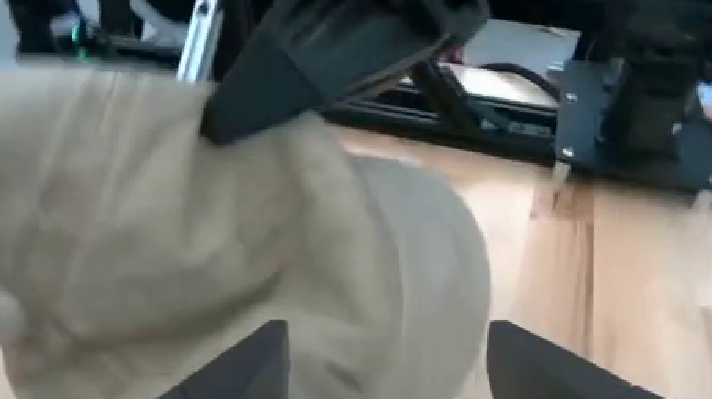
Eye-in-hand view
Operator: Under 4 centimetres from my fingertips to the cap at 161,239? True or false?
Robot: false
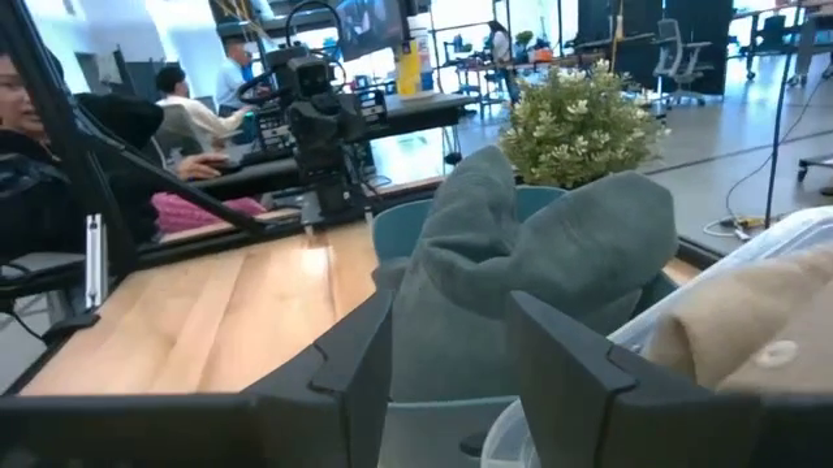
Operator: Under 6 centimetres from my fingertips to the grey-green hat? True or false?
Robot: false
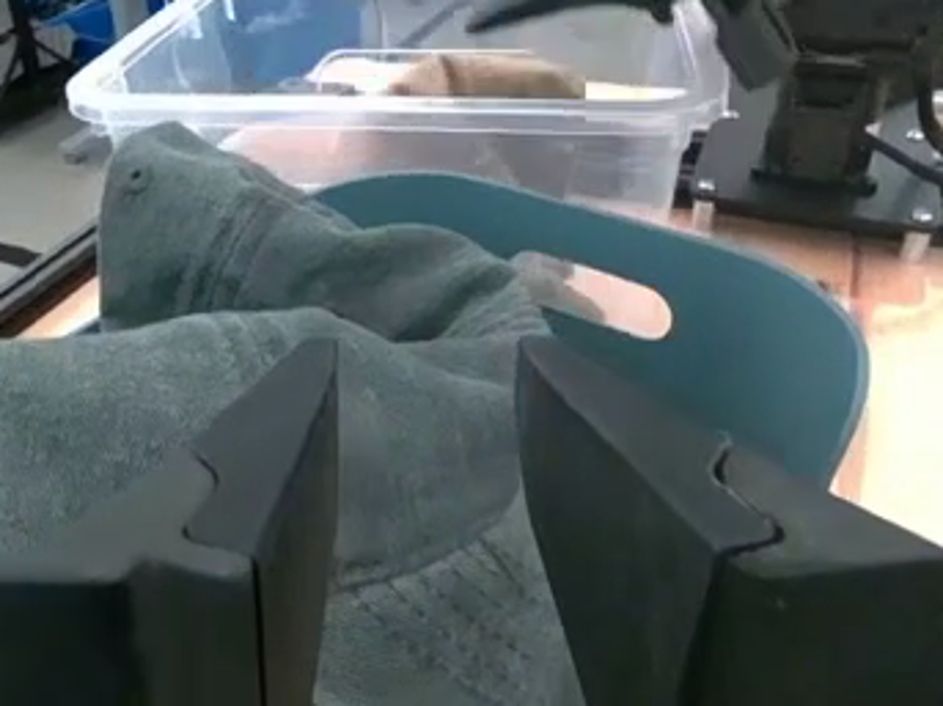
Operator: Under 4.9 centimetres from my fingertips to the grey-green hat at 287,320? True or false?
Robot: false
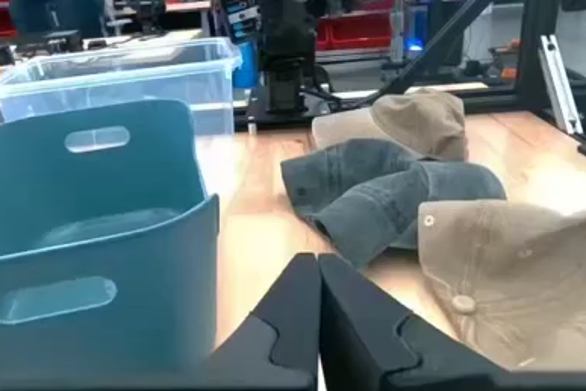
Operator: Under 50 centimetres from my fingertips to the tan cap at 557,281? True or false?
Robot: true
